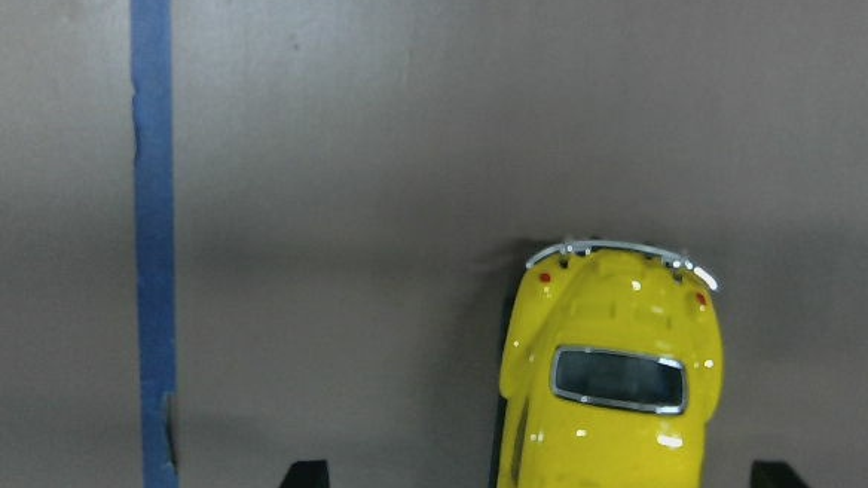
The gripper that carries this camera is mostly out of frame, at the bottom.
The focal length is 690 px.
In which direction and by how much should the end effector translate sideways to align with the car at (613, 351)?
1.3 cm to the right
